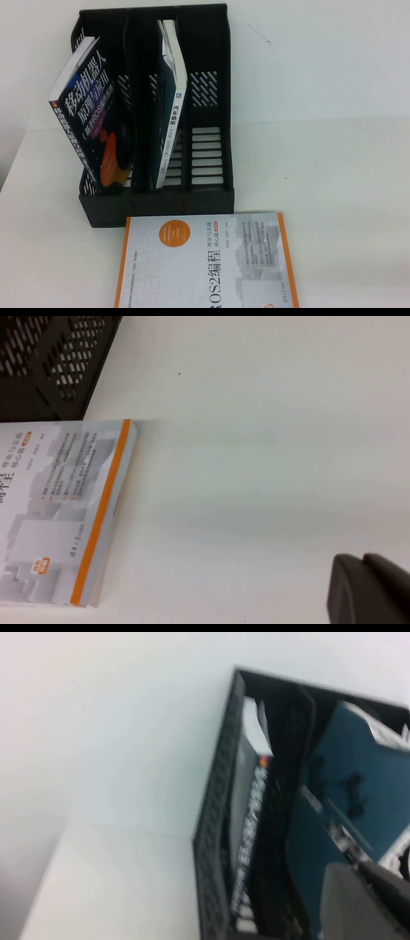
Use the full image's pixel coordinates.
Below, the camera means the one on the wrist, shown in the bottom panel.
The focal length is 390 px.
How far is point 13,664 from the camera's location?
0.476m

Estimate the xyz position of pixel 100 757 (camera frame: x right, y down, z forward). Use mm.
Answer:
(-144, -48, 550)

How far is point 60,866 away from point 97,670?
26.7 cm

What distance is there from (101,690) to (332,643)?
29.8 cm

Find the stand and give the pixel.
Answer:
(215, 825)

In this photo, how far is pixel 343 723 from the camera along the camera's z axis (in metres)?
0.485

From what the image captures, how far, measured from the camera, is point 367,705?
0.513m

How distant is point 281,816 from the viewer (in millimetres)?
521

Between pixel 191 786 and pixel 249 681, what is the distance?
0.180m

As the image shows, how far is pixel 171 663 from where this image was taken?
19.37 inches

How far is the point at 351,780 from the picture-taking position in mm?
444

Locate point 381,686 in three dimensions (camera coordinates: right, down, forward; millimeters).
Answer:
(240, -141, 524)

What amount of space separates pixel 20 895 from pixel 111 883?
0.774 feet

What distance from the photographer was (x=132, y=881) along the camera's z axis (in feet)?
1.798

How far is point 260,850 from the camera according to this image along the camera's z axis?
1.777 feet
